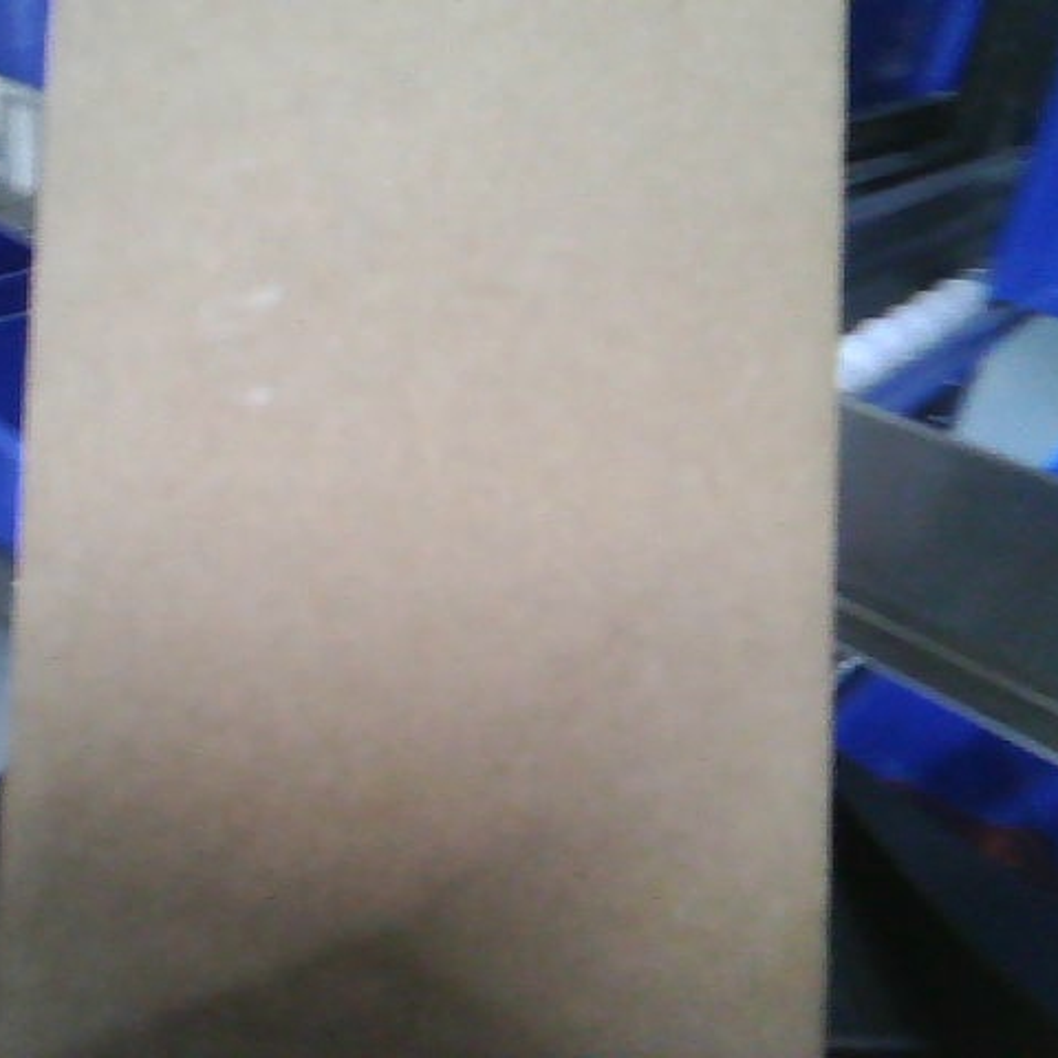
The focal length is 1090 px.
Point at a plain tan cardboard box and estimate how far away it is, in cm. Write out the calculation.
Position in the image: (424, 671)
Opposite edges: (30, 521), (829, 537)
Size in the image = √((829 - 30)² + (537 - 521)²) = 799 px
Real size ≈ 5.8 cm
Depth = focal length × real size / size in the image = 1090 × 5.8 / 799 = 7.9 cm
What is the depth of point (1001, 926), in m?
0.07
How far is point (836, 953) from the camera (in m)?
0.09
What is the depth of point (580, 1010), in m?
0.07
